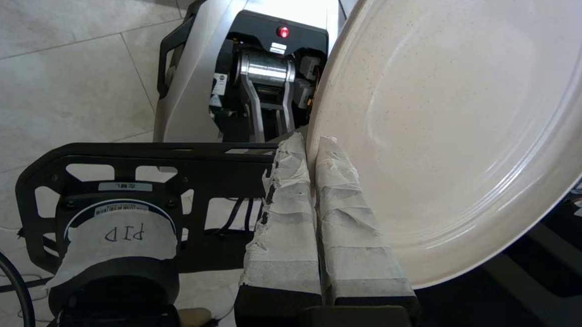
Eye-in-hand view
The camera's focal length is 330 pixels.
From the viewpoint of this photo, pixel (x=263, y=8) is 79.7 centimeters away.
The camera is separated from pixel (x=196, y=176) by 28.0 centimeters.
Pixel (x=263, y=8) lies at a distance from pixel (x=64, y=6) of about 56.0 centimeters.
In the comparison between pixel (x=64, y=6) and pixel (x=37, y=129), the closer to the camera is pixel (x=64, y=6).
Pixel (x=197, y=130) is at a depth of 91.0 centimeters.
